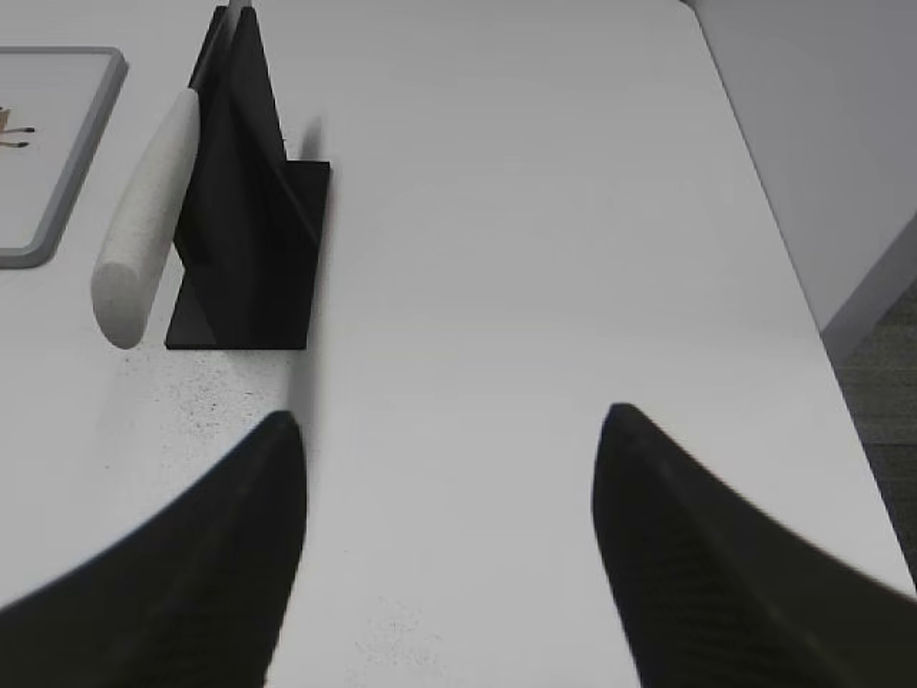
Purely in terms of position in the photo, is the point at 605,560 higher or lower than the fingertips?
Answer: Lower
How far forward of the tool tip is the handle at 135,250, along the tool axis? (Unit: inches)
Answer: 5.6 inches
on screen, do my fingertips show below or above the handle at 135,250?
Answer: Below
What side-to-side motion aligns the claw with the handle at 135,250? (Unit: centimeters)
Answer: Left 11.1 centimeters
